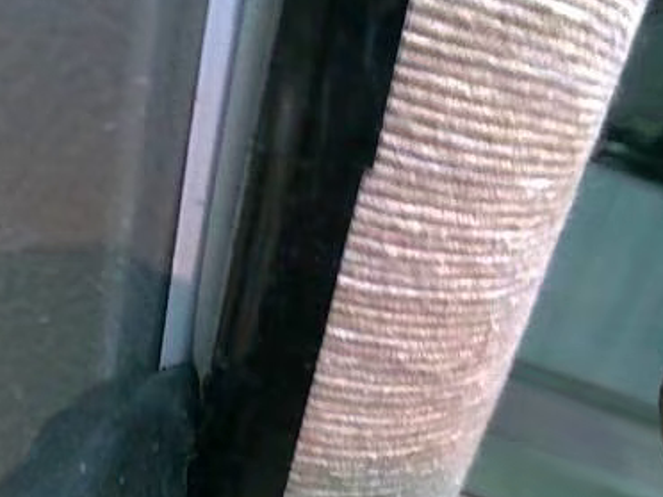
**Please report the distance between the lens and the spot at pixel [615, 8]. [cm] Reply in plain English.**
About 7.5 cm from the camera.

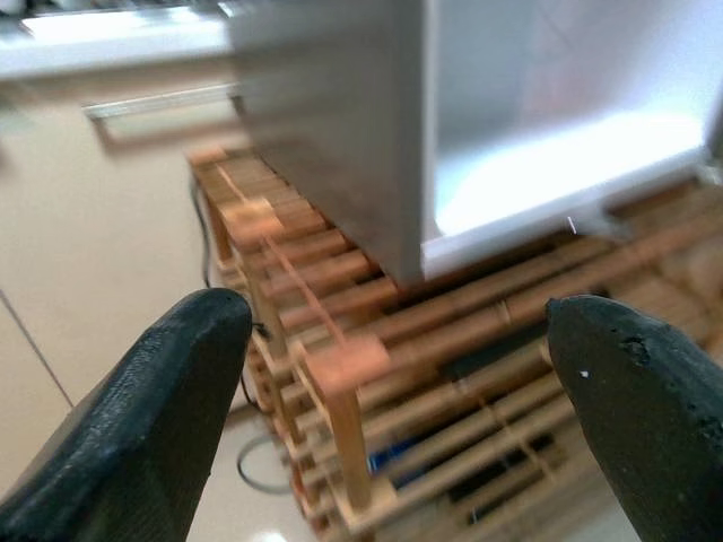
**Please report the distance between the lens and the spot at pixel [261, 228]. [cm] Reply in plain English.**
About 45.3 cm from the camera.

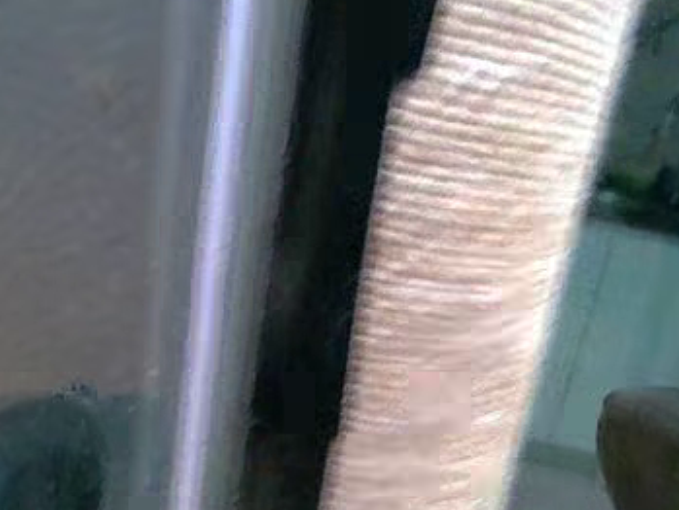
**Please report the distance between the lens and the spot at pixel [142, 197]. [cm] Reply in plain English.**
About 9.1 cm from the camera.

